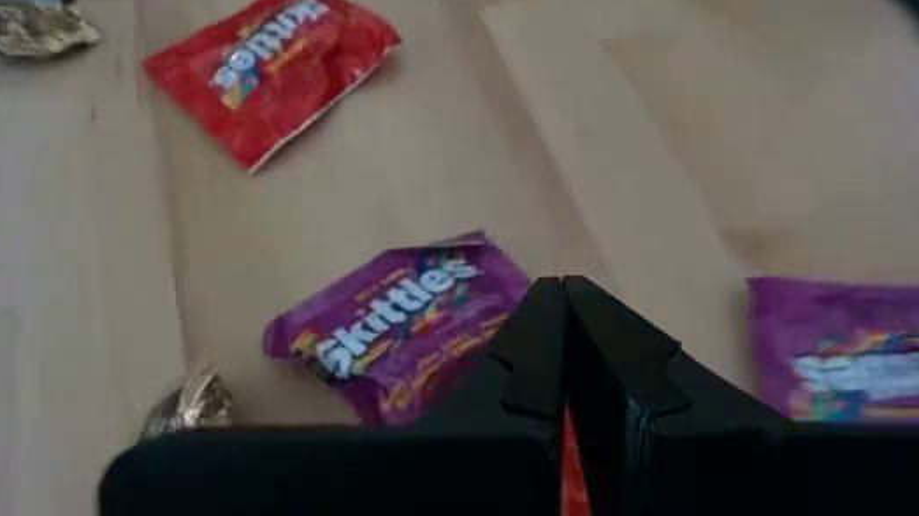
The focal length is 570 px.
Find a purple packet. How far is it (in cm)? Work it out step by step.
Pixel: (403, 320)
Opposite edges: (332, 383), (464, 235)
Span in the image = √((464 − 332)² + (383 − 235)²) = 198 px
Physical span ≈ 6.5 cm
Distance from the camera = focal length × physical span / span in the image = 570 × 6.5 / 198 = 18.7 cm
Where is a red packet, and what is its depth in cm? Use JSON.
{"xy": [273, 53], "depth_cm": 21.9}
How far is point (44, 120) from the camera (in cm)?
21.2
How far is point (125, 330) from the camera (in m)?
0.178
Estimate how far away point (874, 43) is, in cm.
26.2
